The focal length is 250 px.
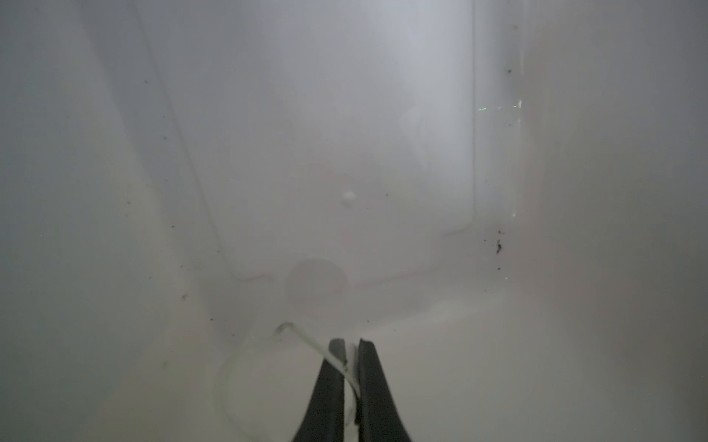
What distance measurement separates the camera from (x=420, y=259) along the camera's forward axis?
0.150m

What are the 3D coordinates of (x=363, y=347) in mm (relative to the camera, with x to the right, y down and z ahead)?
(4, 45, 89)

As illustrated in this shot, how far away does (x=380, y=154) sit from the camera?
0.418ft

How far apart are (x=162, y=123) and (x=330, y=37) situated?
8.3cm

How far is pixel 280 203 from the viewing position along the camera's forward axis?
128 millimetres

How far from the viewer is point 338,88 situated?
115 millimetres

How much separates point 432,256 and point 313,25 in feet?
0.420

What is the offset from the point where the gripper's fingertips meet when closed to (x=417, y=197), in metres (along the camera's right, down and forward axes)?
(0.038, -0.060, 0.043)

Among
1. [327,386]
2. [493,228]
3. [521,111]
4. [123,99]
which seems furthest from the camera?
[493,228]

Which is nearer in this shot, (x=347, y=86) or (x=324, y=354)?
(x=347, y=86)

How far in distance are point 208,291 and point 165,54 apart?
108 millimetres

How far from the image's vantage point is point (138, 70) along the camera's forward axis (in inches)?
4.05

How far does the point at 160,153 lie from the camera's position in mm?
113

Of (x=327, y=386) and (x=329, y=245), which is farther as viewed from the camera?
(x=329, y=245)

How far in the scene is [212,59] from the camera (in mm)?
105

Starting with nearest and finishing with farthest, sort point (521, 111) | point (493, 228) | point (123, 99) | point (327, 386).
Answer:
point (327, 386) < point (123, 99) < point (521, 111) < point (493, 228)

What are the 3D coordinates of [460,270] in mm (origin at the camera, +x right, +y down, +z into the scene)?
(69, 33, 157)

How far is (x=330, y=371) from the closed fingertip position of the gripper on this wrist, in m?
0.021

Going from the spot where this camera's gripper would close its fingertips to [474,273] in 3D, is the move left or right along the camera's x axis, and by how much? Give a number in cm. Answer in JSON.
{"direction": "right", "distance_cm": 8.0}

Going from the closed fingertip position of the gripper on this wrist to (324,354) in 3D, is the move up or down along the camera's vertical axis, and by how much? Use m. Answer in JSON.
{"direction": "down", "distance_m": 0.032}

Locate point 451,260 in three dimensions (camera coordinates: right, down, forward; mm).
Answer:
(62, 26, 154)

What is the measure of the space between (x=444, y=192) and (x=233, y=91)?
11.5 centimetres

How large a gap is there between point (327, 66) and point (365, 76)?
18mm

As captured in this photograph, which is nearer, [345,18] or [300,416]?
[345,18]

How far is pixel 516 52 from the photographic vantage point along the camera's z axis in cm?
12.1

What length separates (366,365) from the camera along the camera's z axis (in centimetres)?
7.8

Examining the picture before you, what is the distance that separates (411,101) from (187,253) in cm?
13.6
